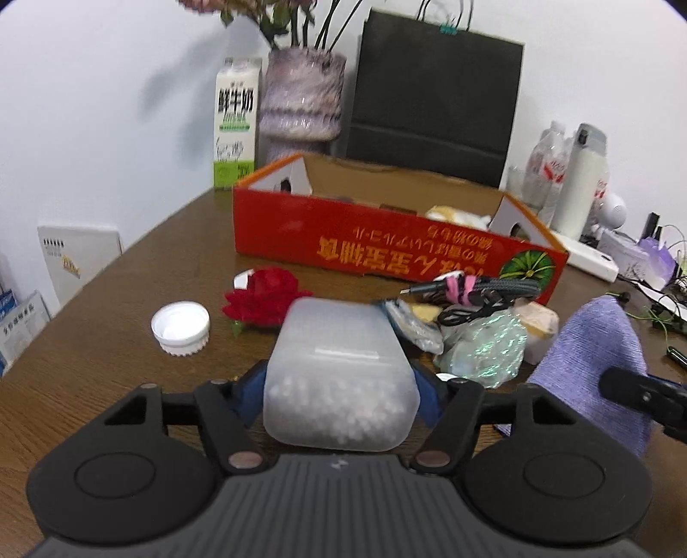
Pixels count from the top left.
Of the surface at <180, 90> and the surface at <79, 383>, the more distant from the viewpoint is the surface at <180, 90>.
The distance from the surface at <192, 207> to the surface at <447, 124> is 406 millimetres.
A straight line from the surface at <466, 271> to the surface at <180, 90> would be 639 millimetres long.
